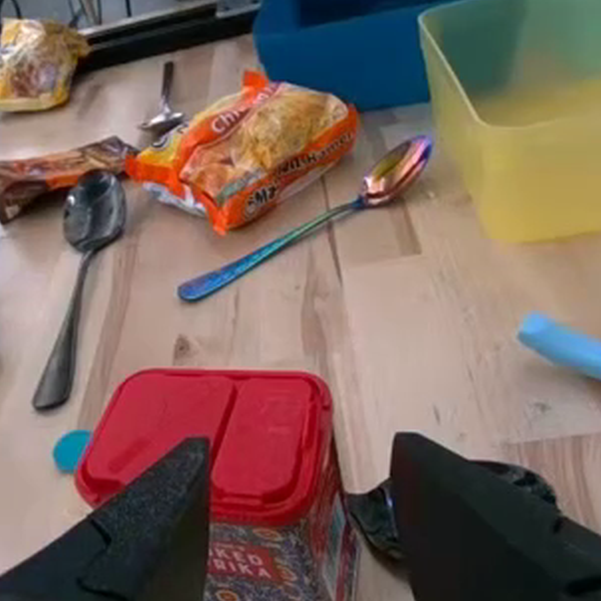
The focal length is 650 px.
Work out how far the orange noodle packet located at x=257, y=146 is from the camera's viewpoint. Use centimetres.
38.4 cm or so.
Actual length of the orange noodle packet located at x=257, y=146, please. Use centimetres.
Roughly 11.5 cm.
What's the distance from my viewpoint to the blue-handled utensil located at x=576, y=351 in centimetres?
24.8 cm or so.
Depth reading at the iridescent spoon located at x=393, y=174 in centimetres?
The iridescent spoon located at x=393, y=174 sits about 37.3 cm away.
